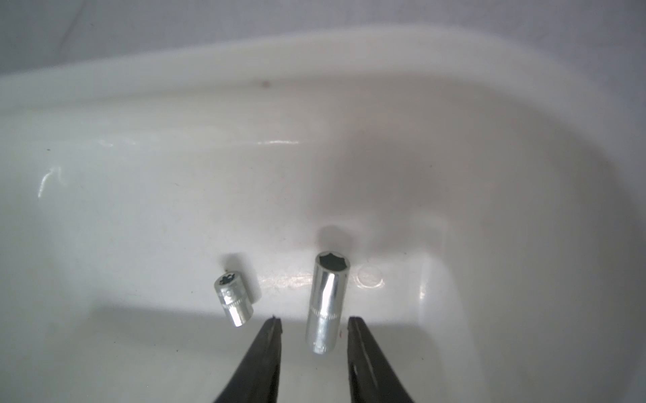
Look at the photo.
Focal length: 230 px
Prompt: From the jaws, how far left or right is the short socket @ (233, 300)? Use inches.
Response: Left 1.8 inches.

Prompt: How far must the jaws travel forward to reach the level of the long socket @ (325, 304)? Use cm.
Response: 1.2 centimetres.

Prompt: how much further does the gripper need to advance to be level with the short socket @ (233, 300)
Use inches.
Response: 1.1 inches.

